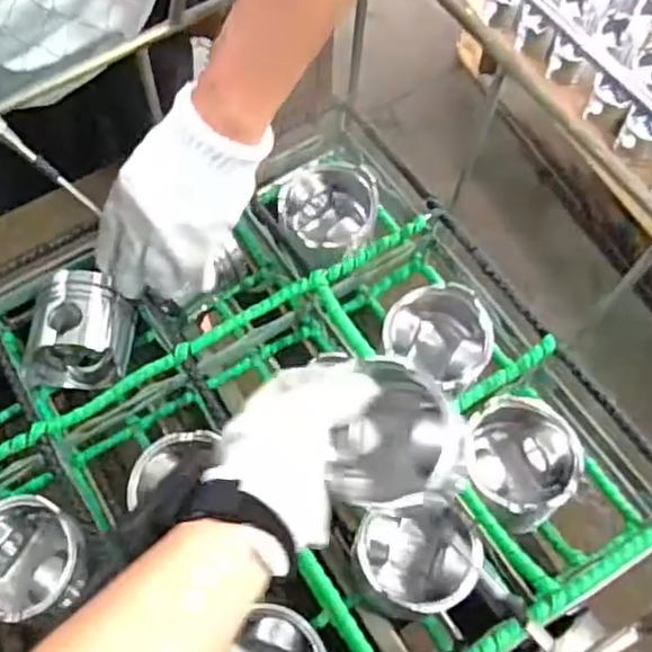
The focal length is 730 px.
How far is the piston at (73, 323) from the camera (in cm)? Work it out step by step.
Edge pixels: (80, 269), (80, 390)
True size ≈ 11.1 cm
Apparent size = 390 - 269 = 121 px
Distance = focal length × true size / apparent size = 730 × 11.1 / 121 = 67.0 cm
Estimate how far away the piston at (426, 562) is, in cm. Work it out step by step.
Edge pixels: (351, 562), (485, 562)
True size ≈ 10.3 cm
Apparent size = 485 - 351 = 134 px
Distance = focal length × true size / apparent size = 730 × 10.3 / 134 = 56.1 cm
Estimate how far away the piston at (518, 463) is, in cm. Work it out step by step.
Edge pixels: (523, 396), (523, 534)
True size ≈ 11.3 cm
Apparent size = 534 - 396 = 138 px
Distance = focal length × true size / apparent size = 730 × 11.3 / 138 = 59.8 cm
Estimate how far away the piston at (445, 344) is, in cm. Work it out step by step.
Edge pixels: (392, 305), (489, 362)
True size ≈ 10.0 cm
Apparent size = √((489 - 392)² + (362 - 305)²) = 113 px
Distance = focal length × true size / apparent size = 730 × 10.0 / 113 = 64.6 cm
